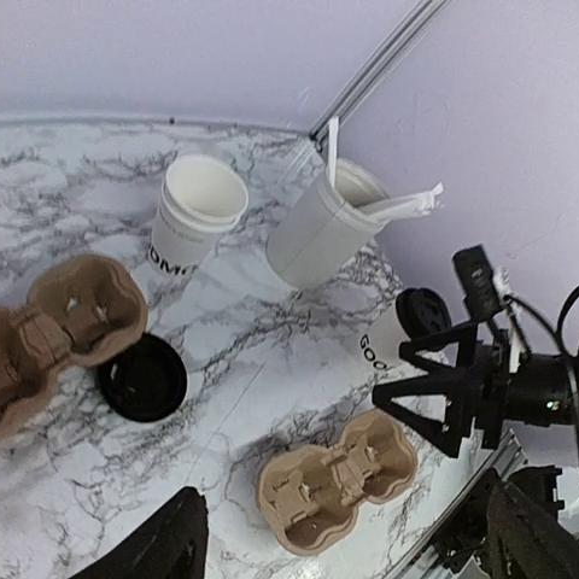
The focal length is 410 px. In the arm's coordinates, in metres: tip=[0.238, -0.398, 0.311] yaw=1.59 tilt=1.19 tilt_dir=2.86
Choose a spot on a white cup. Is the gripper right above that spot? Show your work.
White cup: pixel (205, 198)
Spot straight below the gripper: (141, 531)
Offset right in the picture ≈ -0.030 m (measured parallel to the ground, though from here the point appears right of the landing spot)
Offset up in the picture ≈ 0.308 m
Picture right, in the arm's axes = (cos(yaw), sin(yaw)) = (cos(1.59), sin(1.59)) = (-0.019, 1.000)
Picture up, in the arm's axes = (-sin(yaw), cos(yaw)) = (-1.000, -0.019)
Move = offset right × picture right + offset up × picture up = -0.030 × (-0.019, 1.000) + 0.308 × (-1.000, -0.019) = (-0.307, -0.036) m
Goal = tip + move = (0.238, -0.398) + (-0.307, -0.036) = (-0.069, -0.434) m
Length of the move = √((-0.307)² + (-0.036)²) = 0.309 m
Lined up (within 0.02 m)? 0.309 ≥ 0.02, so no
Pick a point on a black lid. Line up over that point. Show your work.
Black lid: pixel (144, 382)
Spot straight below the gripper: (141, 531)
Offset right in the picture ≈ -0.023 m
Offset up in the picture ≈ 0.140 m
Picture right, in the arm's axes = (cos(yaw), sin(yaw)) = (cos(1.59), sin(1.59)) = (-0.019, 1.000)
Picture up, in the arm's axes = (-sin(yaw), cos(yaw)) = (-1.000, -0.019)
Move = offset right × picture right + offset up × picture up = -0.023 × (-0.019, 1.000) + 0.140 × (-1.000, -0.019) = (-0.140, -0.026) m
Goal = tip + move = (0.238, -0.398) + (-0.140, -0.026) = (0.098, -0.424) m
Length of the move = √((-0.140)² + (-0.026)²) = 0.142 m
Lined up already (within 0.02 m)? 0.142 ≥ 0.02, so no
